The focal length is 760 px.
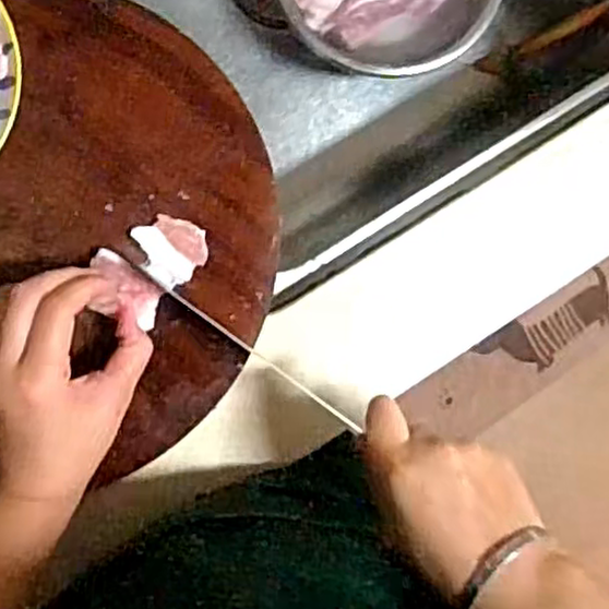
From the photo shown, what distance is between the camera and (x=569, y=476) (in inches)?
59.50

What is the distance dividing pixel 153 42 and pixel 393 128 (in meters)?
0.334

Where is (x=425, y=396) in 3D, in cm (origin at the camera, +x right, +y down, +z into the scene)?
(20.0, 14.5, 136.5)

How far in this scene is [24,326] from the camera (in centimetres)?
40.7

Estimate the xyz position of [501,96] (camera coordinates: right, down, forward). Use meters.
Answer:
(0.186, -0.201, 0.719)

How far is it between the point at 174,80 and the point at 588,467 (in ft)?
4.147

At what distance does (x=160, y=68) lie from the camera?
467 mm

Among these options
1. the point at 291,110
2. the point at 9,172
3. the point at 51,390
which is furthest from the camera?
the point at 291,110

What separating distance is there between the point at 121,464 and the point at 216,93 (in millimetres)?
236

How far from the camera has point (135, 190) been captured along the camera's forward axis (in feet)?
1.550

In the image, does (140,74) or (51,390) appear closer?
(51,390)

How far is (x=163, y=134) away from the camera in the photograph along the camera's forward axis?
18.61 inches

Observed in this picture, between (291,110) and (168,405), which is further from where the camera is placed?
(291,110)

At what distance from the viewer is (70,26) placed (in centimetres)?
45.1

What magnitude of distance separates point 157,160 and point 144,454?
0.180 metres

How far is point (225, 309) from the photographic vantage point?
19.11 inches

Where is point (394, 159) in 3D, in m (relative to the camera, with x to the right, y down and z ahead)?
(0.082, -0.138, 0.705)

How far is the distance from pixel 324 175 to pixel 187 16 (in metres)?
0.205

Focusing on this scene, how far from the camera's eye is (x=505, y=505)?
427 mm

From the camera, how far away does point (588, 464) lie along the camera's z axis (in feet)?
4.917

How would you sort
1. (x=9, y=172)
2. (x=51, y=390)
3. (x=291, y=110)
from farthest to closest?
(x=291, y=110), (x=9, y=172), (x=51, y=390)

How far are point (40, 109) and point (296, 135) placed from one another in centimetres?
30.7
